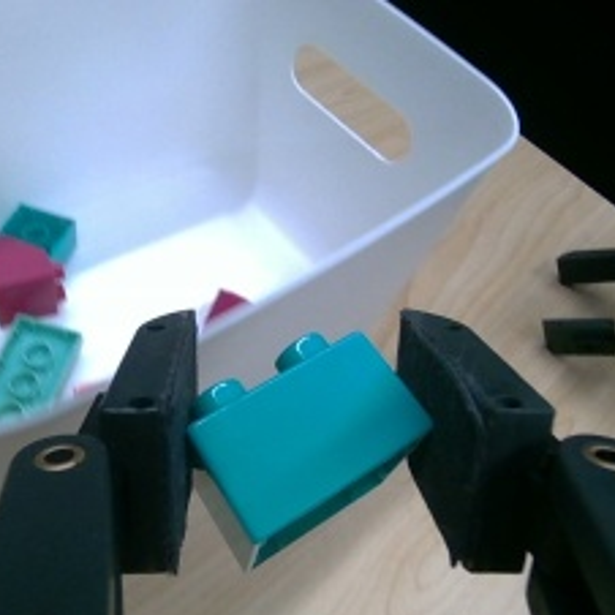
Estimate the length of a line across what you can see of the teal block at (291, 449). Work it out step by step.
True span ≈ 3.3 cm
Edge pixels: (222, 496), (399, 378)
Span in the image = √((399 − 222)² + (496 − 378)²) = 213 px
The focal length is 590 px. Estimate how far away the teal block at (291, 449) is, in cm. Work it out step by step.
Distance = focal length × true span / span in the image = 590 × 3.3 / 213 = 9.1 cm
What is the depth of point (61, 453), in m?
0.070
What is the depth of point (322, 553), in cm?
26.9
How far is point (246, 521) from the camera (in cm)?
8.1
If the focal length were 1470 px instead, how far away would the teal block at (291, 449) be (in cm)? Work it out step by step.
Distance = focal length × true span / span in the image = 1470 × 3.3 / 213 = 22.8 cm
